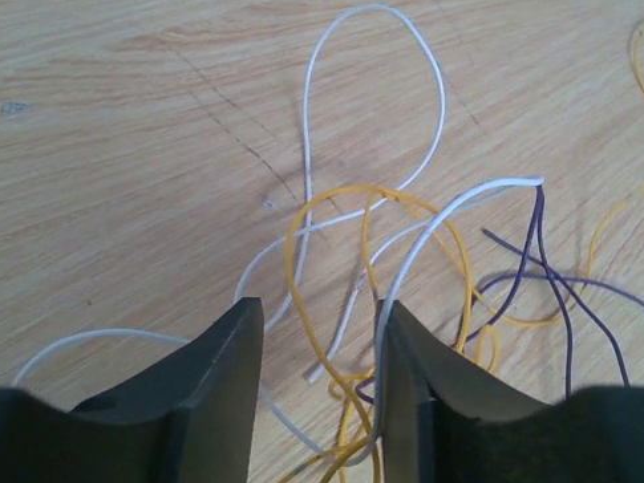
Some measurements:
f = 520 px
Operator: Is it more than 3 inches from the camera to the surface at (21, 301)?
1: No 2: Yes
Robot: 2
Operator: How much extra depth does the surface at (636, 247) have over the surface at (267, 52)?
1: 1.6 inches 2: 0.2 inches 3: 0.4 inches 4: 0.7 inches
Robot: 1
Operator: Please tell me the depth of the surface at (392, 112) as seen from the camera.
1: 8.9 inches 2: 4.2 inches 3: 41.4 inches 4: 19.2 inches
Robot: 1
